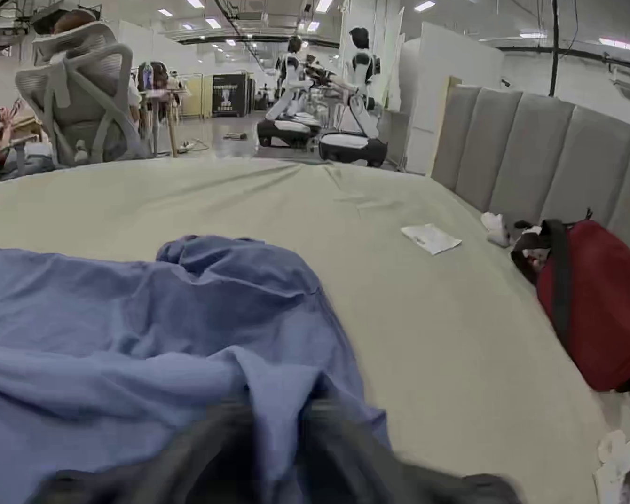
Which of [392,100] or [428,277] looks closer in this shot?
[428,277]

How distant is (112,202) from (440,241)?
63.6 cm

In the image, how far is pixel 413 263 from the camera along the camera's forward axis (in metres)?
0.371

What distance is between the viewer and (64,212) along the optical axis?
38.3 centimetres

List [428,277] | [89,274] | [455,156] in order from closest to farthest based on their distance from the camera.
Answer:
[89,274]
[428,277]
[455,156]

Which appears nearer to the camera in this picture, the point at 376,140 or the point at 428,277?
the point at 428,277

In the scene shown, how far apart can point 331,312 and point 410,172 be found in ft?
9.600

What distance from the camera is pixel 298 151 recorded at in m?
3.295

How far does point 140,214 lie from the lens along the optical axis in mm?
400

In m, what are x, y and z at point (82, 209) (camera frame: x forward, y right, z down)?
(0.398, -0.465, -0.096)

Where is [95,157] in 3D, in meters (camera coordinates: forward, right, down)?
(0.817, -0.898, -0.421)

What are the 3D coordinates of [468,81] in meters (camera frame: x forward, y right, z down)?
(2.187, 1.663, -1.795)

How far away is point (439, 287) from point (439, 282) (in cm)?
1.2

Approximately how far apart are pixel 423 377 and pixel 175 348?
8.54 inches

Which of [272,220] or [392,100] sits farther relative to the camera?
[392,100]

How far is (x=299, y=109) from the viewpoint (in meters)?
3.411

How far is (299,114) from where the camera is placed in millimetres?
3521

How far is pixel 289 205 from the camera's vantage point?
0.486 metres

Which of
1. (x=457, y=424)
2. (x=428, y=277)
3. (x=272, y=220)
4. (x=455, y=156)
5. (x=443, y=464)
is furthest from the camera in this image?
(x=455, y=156)

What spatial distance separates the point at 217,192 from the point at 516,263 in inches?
23.57

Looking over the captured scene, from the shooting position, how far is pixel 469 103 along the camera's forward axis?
63.4 centimetres

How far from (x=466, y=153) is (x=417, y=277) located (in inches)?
22.02

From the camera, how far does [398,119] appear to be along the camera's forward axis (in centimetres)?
291.2
